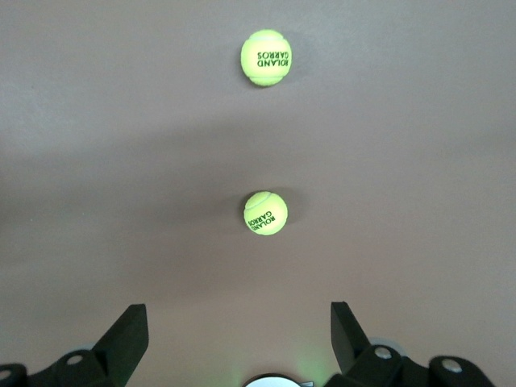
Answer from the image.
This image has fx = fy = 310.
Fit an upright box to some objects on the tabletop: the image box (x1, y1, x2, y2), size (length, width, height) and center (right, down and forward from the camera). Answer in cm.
yellow tennis ball: [243, 191, 288, 235], [6.2, 6.1, 6.1], [1.1, 2.3, 48.8] cm

